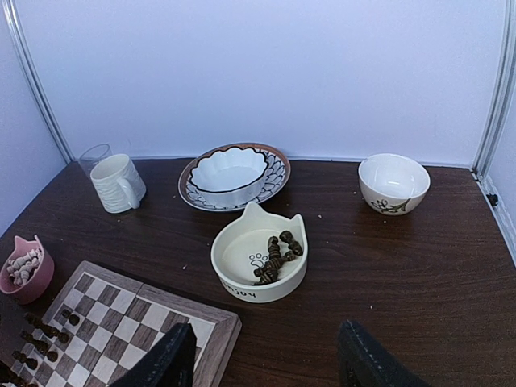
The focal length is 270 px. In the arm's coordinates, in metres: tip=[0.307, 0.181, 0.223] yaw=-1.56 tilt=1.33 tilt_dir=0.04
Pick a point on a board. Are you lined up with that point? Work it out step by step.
Board: at (126, 314)
Going straight down, the gripper lands: below the image
Gap right in the image ≈ -0.206 m
Gap up in the image ≈ 0.100 m
Image right, in the arm's axes = (cos(yaw), sin(yaw)) = (cos(-1.56), sin(-1.56)) = (0.011, -1.000)
Image up, in the arm's axes = (-sin(yaw), cos(yaw)) = (1.000, 0.011)
Move = gap right × image right + gap up × image up = -0.206 × (0.011, -1.000) + 0.100 × (1.000, 0.011) = (0.098, 0.207) m
New position = tip + move = (0.307, 0.181) + (0.098, 0.207) = (0.405, 0.388) m
Length of the move = √(0.098² + 0.207²) = 0.229 m
Lined up (within 0.02 m)? 0.229 ≥ 0.02, so no
